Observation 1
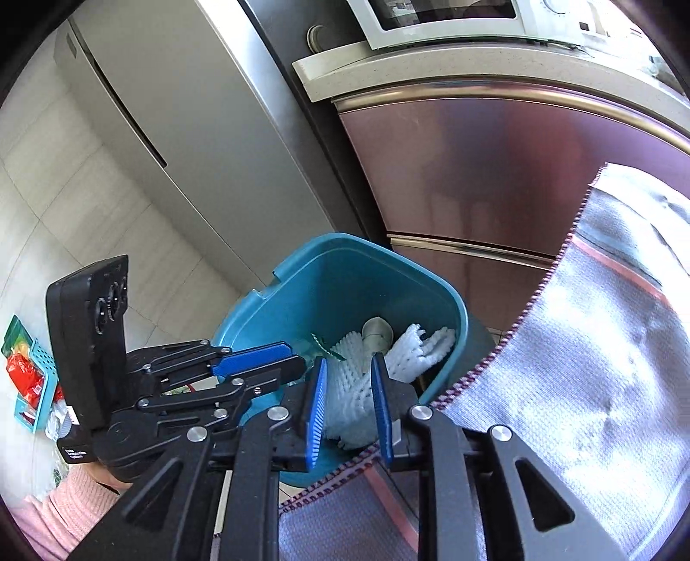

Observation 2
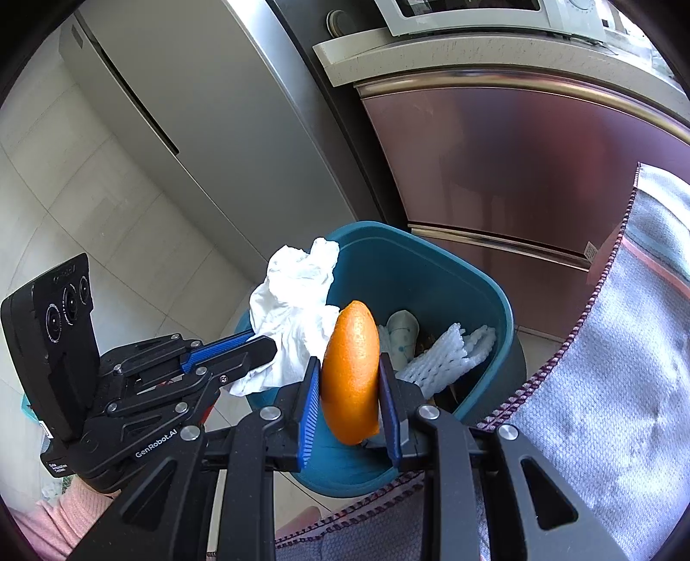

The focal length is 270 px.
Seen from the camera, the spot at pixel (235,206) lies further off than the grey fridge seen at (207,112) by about 32 centimetres.
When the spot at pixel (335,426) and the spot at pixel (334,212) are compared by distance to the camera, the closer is the spot at pixel (335,426).
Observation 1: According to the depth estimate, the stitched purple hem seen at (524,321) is 10 centimetres from the camera.
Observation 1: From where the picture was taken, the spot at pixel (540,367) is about 8 centimetres away.
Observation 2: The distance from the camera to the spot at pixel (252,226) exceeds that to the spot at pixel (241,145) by 33 centimetres.
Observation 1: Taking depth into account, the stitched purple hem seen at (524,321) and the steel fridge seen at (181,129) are 67 centimetres apart.
